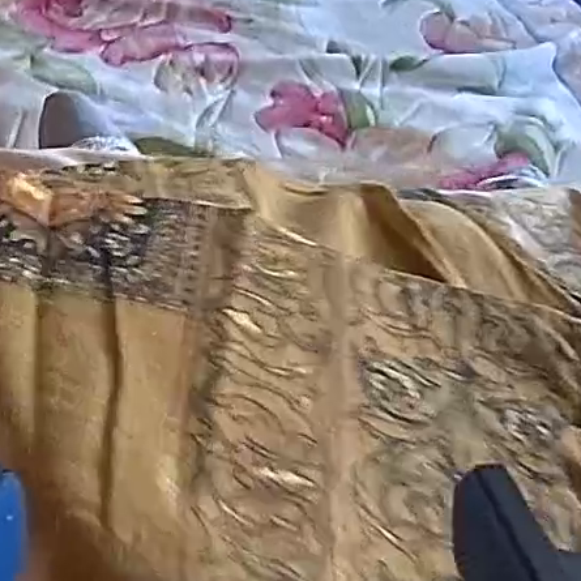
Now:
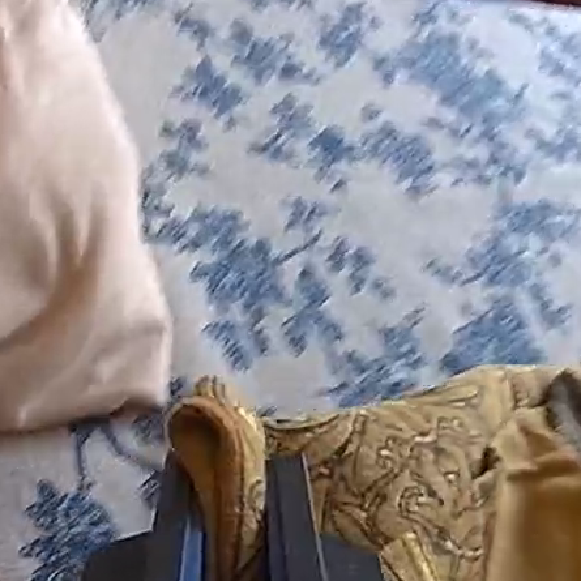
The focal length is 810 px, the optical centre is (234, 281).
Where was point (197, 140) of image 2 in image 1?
hidden
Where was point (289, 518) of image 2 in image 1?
on the gripper
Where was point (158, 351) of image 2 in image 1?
out of view
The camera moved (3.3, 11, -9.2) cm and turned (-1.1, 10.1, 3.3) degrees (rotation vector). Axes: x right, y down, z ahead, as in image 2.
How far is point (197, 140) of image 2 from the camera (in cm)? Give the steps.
In image 1: hidden, so can't triangulate
Depth by eye ≈ 29.4 cm
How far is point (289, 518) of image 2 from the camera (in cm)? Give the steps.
In image 1: it moves with the camera, so can't triangulate
Depth by eye ≈ 10.0 cm
